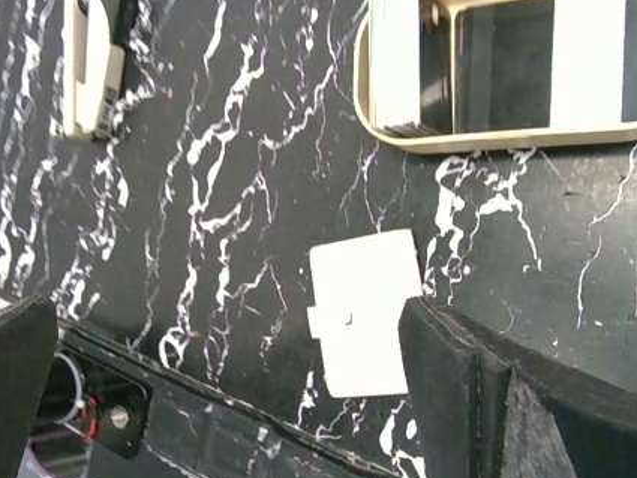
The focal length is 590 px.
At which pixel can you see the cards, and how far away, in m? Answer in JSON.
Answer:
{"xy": [396, 62], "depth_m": 0.353}

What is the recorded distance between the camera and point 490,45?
0.38 m

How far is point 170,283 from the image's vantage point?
0.50m

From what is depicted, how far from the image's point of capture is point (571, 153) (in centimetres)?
36.5

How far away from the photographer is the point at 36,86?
0.60 meters

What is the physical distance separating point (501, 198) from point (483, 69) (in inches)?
3.24

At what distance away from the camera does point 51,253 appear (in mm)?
572

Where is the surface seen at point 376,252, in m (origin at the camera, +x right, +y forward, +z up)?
(0.038, 0.404, -0.009)

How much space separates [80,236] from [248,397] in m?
0.24

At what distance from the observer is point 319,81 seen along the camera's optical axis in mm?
444

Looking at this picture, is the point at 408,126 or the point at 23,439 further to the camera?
the point at 408,126

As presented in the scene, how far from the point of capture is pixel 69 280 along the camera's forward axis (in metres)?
0.56

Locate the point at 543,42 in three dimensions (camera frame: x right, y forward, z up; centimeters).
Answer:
(13.4, 36.8, 11.8)

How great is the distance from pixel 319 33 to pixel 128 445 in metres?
0.38

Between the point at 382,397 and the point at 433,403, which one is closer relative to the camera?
the point at 433,403

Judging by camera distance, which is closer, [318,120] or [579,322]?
[579,322]

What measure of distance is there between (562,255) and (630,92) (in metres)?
0.10

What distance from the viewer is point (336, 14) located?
1.450 feet
